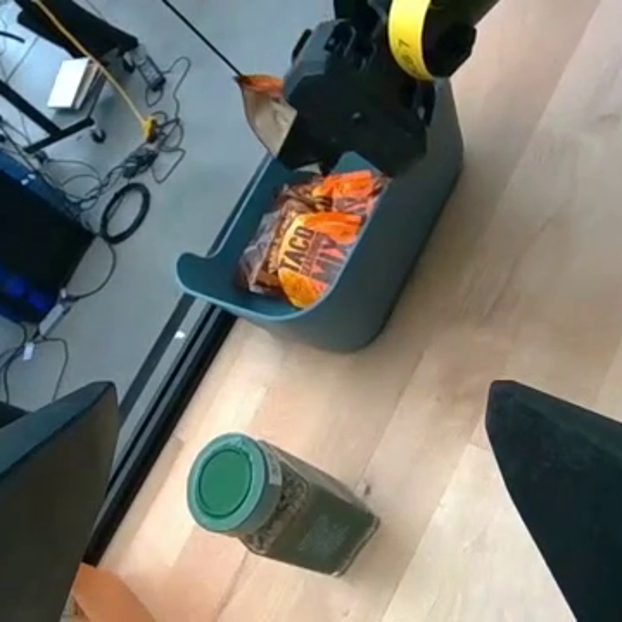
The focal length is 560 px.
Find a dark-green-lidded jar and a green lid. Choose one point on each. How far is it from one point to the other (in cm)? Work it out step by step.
Dark-green-lidded jar: pixel (266, 500), depth ≈ 24.3 cm
Green lid: pixel (232, 491), depth ≈ 24.8 cm
Difference across the image ≈ 1.5 cm
Depth difference = 24.8 - 24.3 = 0.5 cm
Total distance = sqrt(difference across the image^2 + depth difference^2) = sqrt(1.5^2 + 0.5^2) = 1.6 cm
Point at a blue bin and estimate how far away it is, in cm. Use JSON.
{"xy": [339, 322], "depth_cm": 33.0}
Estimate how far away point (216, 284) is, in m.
0.412
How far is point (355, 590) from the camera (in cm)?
30.3
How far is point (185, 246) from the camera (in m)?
2.064
